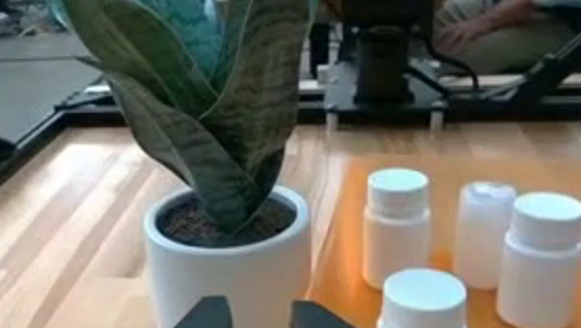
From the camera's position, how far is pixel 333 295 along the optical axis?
0.420 m

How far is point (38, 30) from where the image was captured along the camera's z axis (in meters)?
4.673

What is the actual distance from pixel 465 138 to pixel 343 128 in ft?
0.389

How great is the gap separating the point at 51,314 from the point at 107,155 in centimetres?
28.0

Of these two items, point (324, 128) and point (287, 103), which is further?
point (324, 128)

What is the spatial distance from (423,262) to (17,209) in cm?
33.3

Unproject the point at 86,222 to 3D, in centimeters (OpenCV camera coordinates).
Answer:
(-16.3, 4.6, 52.3)

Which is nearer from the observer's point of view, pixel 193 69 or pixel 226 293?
pixel 193 69

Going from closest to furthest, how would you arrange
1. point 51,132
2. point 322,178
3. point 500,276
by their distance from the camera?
point 500,276 < point 322,178 < point 51,132

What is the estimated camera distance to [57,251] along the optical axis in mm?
480

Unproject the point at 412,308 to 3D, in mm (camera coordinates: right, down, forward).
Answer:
(51, 62, 291)

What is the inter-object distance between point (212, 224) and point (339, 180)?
232 mm

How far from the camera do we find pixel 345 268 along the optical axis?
442mm

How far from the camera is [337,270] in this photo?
17.20 inches

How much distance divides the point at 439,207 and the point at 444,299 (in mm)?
183

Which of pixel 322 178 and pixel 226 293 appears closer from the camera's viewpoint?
pixel 226 293

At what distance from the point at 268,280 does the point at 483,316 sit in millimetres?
137

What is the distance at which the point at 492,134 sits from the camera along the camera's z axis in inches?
26.83

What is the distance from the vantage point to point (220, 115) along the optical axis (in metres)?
0.323

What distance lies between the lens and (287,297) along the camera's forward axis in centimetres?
35.8

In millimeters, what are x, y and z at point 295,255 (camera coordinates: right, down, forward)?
(2, 49, 356)

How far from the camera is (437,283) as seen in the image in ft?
1.016

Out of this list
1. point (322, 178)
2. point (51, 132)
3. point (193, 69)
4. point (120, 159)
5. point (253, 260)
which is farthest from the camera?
point (51, 132)
